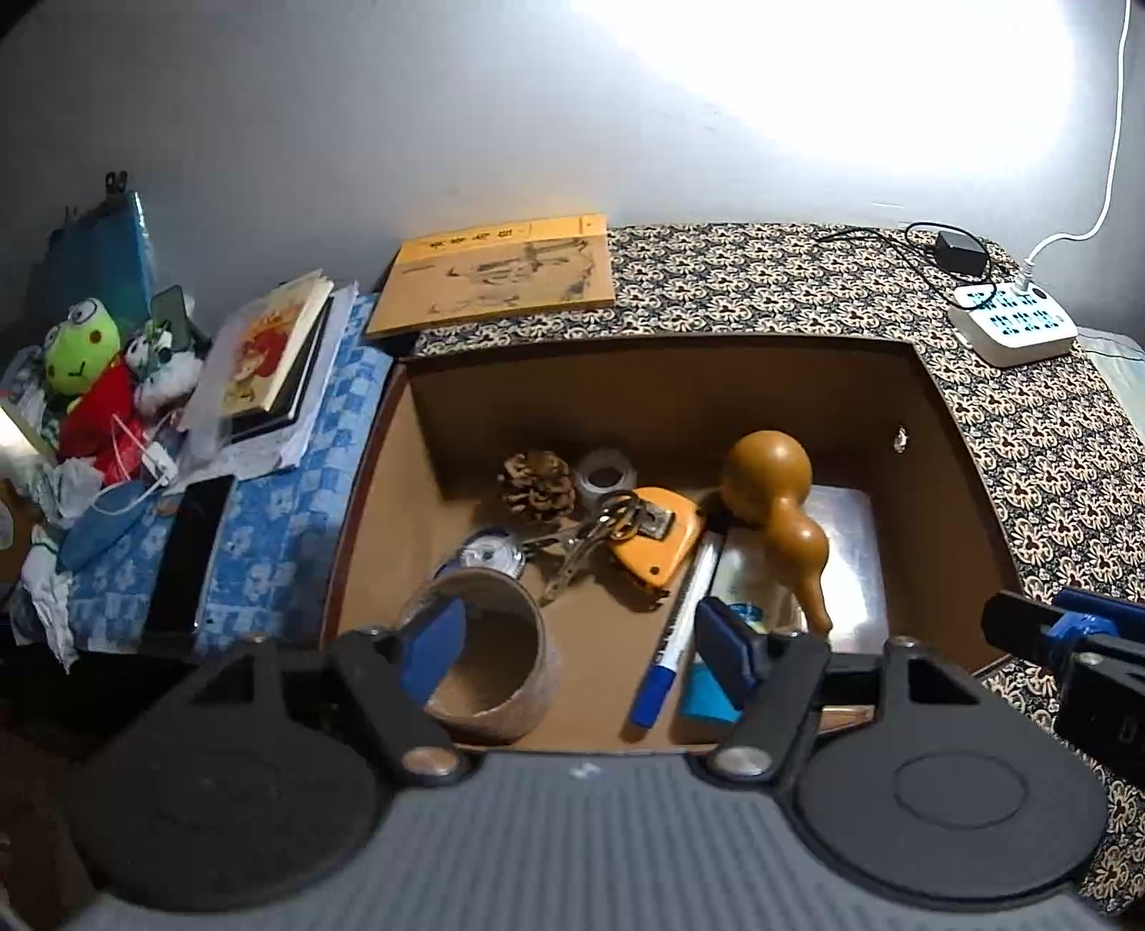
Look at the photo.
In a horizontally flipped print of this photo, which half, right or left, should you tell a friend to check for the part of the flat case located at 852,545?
left

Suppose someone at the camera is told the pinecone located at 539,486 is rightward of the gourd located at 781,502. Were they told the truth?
no

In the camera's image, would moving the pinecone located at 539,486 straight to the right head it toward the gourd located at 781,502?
yes

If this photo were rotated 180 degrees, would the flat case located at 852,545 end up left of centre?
yes

